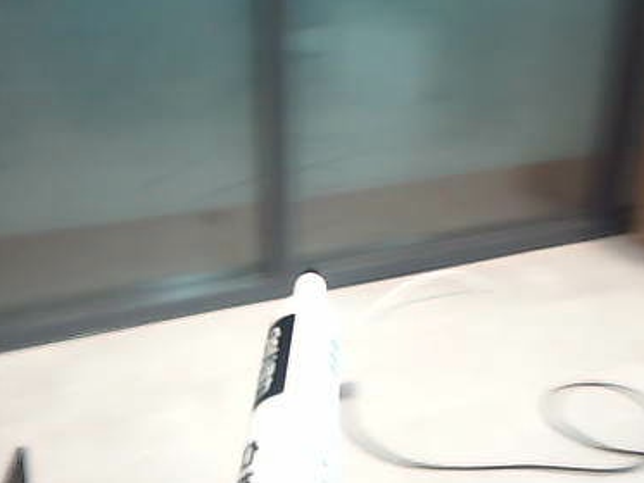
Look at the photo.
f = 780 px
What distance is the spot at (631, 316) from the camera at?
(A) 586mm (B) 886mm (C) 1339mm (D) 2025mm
(D)
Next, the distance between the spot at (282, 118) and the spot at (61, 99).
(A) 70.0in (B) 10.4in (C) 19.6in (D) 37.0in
(C)
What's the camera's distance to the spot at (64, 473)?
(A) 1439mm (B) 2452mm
(A)
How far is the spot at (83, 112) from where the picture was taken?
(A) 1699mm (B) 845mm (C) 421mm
(A)
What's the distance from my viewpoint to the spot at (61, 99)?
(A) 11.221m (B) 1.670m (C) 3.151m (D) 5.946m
(B)
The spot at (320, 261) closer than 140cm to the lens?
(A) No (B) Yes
(A)
